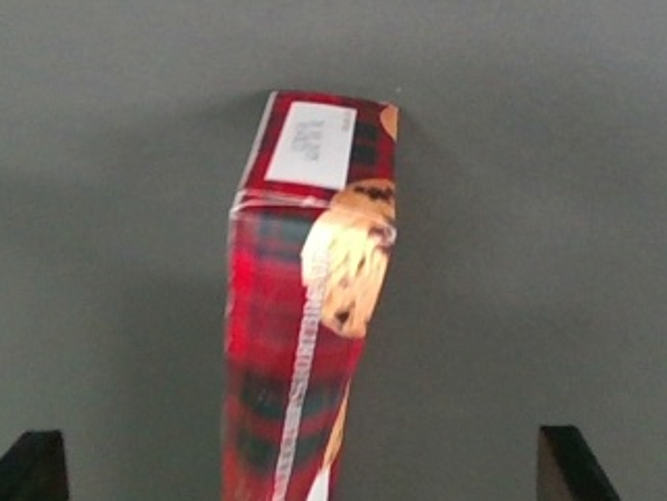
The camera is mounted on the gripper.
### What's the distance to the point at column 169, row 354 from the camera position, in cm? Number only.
31.6

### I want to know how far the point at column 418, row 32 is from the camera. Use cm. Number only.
25.0

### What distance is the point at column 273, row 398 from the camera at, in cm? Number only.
20.7

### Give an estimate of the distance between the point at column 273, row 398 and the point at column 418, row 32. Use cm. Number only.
12.2

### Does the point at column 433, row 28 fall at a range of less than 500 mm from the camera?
yes

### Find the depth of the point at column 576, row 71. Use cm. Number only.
25.4

